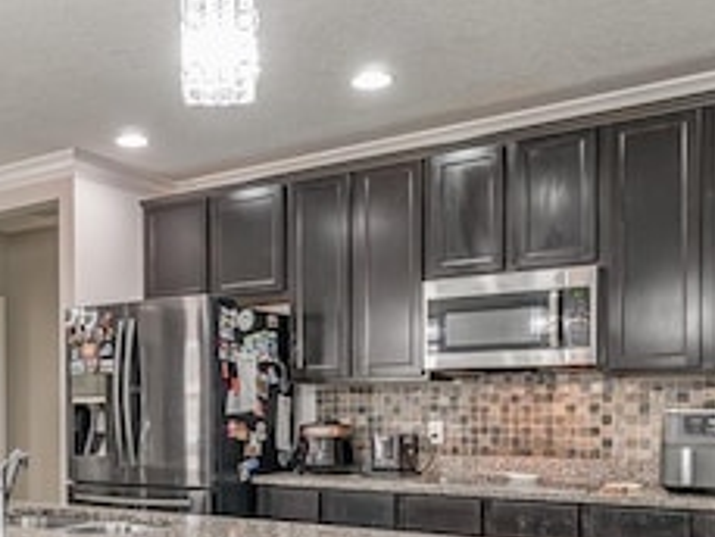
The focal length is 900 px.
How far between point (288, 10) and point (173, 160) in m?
1.91

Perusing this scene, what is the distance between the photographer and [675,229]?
377 cm

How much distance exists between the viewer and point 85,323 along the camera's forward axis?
458 cm

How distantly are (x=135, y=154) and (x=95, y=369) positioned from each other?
1164mm

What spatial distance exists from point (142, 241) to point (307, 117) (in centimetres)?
137

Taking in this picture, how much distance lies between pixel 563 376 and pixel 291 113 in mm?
1718

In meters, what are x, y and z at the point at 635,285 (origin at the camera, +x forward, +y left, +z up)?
(3.83, -1.08, -0.10)

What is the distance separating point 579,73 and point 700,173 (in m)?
0.63

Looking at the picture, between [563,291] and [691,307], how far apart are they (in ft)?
1.57

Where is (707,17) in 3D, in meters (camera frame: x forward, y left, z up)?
(3.51, -1.17, 0.83)

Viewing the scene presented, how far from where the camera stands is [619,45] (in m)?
3.71

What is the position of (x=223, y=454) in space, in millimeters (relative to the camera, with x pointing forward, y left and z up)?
(4205, 650, -896)

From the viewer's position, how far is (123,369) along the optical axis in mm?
4408

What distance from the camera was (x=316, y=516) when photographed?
404 centimetres

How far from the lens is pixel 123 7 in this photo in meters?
3.11

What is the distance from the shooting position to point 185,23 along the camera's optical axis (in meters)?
1.84

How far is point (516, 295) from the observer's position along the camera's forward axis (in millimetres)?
4006

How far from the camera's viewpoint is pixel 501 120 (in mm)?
4482

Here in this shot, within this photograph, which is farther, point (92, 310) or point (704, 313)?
point (92, 310)

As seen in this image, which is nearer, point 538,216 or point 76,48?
point 76,48

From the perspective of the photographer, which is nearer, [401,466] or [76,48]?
[76,48]
